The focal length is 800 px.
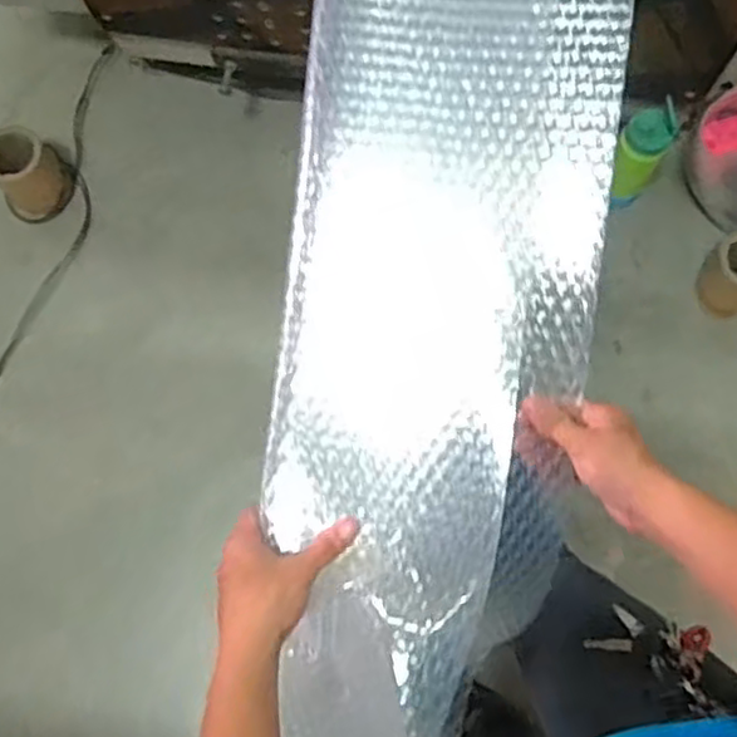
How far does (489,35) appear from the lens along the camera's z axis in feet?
1.80

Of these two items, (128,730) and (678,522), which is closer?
(678,522)

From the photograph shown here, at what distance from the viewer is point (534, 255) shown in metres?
0.56

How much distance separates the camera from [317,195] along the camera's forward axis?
568 millimetres

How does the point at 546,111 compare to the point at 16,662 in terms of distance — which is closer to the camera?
the point at 546,111

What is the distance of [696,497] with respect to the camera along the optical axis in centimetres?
48.8

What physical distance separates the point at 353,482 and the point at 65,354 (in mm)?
978

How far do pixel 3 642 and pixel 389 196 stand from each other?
110.7cm

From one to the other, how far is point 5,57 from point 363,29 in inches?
46.11

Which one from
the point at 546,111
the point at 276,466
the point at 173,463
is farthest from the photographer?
the point at 173,463

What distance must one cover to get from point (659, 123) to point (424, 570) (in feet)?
2.81

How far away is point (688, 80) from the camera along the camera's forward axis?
1.10 m

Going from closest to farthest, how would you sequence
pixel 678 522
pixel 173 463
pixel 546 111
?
pixel 678 522
pixel 546 111
pixel 173 463

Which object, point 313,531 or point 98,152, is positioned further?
point 98,152

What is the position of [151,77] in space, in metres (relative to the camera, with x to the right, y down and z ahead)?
(-0.375, -0.506, 1.377)

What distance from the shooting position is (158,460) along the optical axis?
1.43 metres

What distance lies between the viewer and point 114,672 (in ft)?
4.36

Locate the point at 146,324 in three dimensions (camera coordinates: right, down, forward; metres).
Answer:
(-0.395, -0.081, 1.438)

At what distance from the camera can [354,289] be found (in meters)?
0.58

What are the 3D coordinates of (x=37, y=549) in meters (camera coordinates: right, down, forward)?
(-0.550, 0.297, 1.365)

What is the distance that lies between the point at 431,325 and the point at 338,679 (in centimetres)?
28.4

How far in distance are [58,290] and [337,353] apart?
3.252 ft

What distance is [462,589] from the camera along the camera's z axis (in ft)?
1.79
